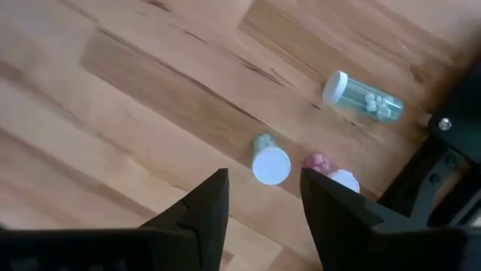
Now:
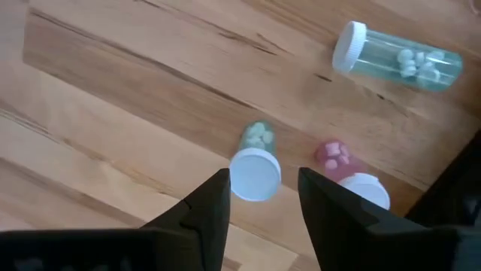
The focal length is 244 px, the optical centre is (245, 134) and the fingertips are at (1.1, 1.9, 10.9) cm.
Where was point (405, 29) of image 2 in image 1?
[370, 80]
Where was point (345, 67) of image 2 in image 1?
[331, 100]
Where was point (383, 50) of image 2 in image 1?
[357, 92]
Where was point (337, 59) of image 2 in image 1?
[326, 94]
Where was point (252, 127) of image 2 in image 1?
[260, 137]
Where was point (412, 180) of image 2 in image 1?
[371, 187]
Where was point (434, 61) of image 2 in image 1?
[387, 103]
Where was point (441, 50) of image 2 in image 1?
[392, 96]
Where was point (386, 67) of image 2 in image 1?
[358, 103]
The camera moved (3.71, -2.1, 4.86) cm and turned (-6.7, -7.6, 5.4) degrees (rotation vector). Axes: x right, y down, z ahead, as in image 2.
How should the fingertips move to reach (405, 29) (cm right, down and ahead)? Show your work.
In image 1: (370, 80)
Lens distortion: small
Without the rotation = (370, 80) rotated by (6.7, 7.6, -5.4) degrees = (412, 28)
Disparity in x = 412 - 405 = 7 px, too small to triangulate
Depth by eye ≈ 14.4 cm
Right of the camera ≈ 9.6 cm
Down from the camera ≈ -6.3 cm
From the fingertips = (right, down, depth) - fingertips = (9.6, -6.3, 14.4) - (1.1, 1.9, 10.9) = (8.5, -8.2, 3.5) cm
If I closed now, would that point be between the fingertips? no
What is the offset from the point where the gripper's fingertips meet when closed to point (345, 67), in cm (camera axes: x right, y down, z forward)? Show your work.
In image 1: (331, 100)
Lens distortion: small
Without the rotation = (331, 100) rotated by (6.7, 7.6, -5.4) degrees = (367, 57)
Disparity in x = 367 - 345 = 22 px
Pixels from centre = 367 - 245 = 122 px
Depth = (focal length × move right - pixels from centre × move ahead) / disparity = (244 × 3.71 - 122 × 4.86) / 22 = (905.24 - 592.92) / 22 = 312.32 / 22 = 14.2 cm
Right of the camera = (x - centre x) × depth / focal length = (345 - 245) × 14.2 / 244 = 5.8 cm
Down from the camera = (y - centre y) × depth / focal length = (67 - 134) × 14.2 / 244 = -3.9 cm
From the fingertips = (right, down, depth) - fingertips = (5.8, -3.9, 14.2) - (1.1, 1.9, 10.9) = (4.7, -5.8, 3.3) cm
If I closed now, would that point be between the fingertips? no
